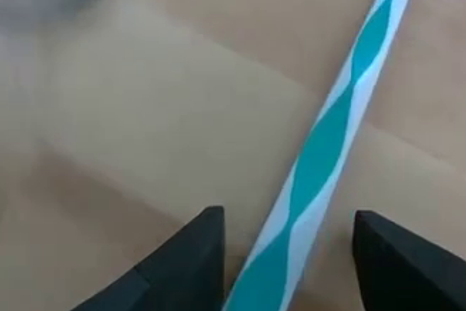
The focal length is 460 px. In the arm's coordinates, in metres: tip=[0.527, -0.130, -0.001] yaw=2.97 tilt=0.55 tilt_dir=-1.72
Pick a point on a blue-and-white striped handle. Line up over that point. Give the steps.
Blue-and-white striped handle: at (333, 146)
Where the gripper would land: (300, 233)
Gap right in the picture ≈ 0.008 m
Gap up in the picture ≈ 0.020 m
Picture right, in the arm's axes = (cos(yaw), sin(yaw)) = (cos(2.97), sin(2.97)) = (-0.985, 0.171)
Picture up, in the arm's axes = (-sin(yaw), cos(yaw)) = (-0.171, -0.985)
Move = gap right × picture right + gap up × picture up = 0.008 × (-0.985, 0.171) + 0.020 × (-0.171, -0.985) = (-0.011, -0.018) m
Target = tip + move = (0.527, -0.130) + (-0.011, -0.018) = (0.516, -0.148) m
Length of the move = √((-0.011)² + (-0.018)²) = 0.021 m
Lined up already (within 0.02 m)? 0.021 ≥ 0.02, so no
